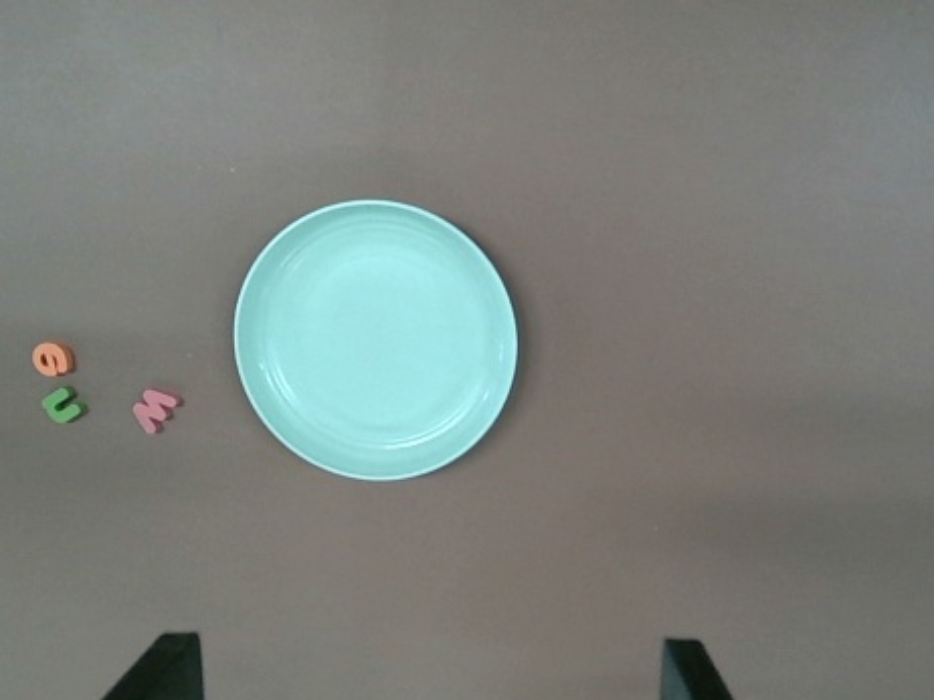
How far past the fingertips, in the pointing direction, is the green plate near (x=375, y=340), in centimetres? 40.9cm.
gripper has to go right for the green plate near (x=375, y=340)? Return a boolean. False
